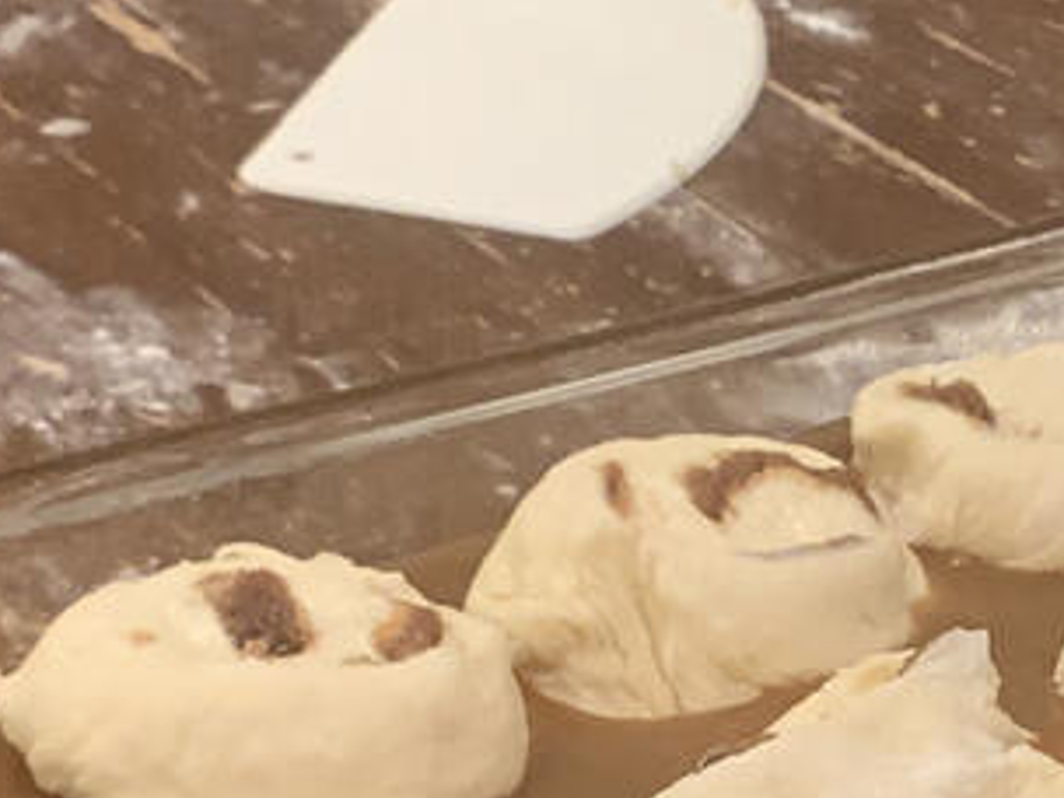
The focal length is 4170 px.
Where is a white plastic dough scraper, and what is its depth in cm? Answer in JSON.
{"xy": [519, 92], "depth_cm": 79.9}
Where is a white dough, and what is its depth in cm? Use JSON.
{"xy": [264, 719], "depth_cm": 54.1}
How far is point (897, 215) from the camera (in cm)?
77.3
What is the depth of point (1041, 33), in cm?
84.3
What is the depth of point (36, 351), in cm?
70.7
